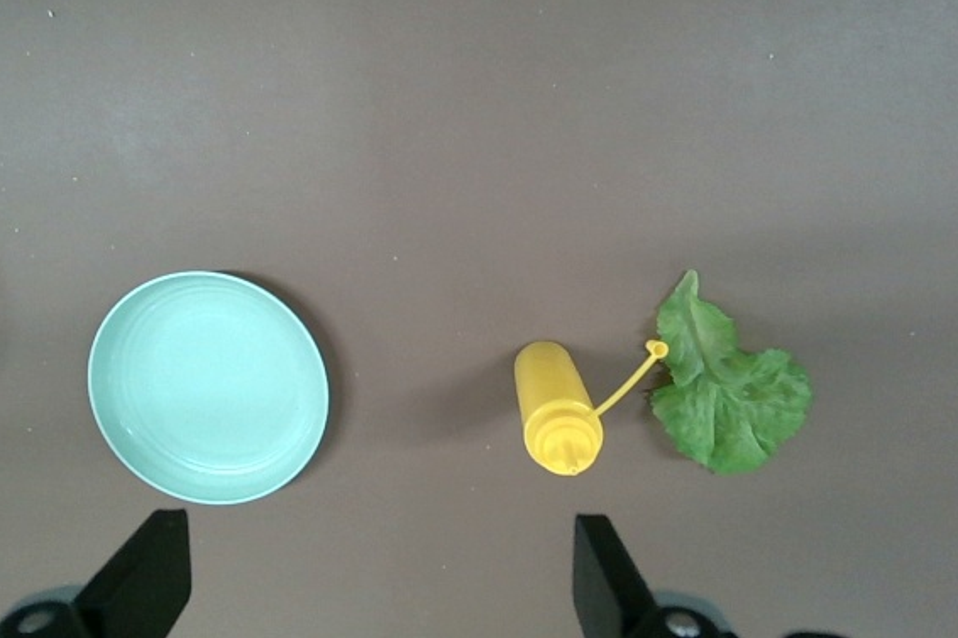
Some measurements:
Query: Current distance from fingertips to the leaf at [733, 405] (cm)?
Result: 43.7 centimetres
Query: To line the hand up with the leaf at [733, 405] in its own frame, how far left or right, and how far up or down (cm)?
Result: right: 25.6 centimetres / down: 7.3 centimetres
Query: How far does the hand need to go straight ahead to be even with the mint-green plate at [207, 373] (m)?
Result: 0.378 metres
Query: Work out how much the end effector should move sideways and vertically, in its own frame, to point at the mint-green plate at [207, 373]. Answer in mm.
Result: left: 171 millimetres / down: 53 millimetres
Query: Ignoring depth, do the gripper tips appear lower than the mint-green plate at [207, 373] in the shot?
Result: yes
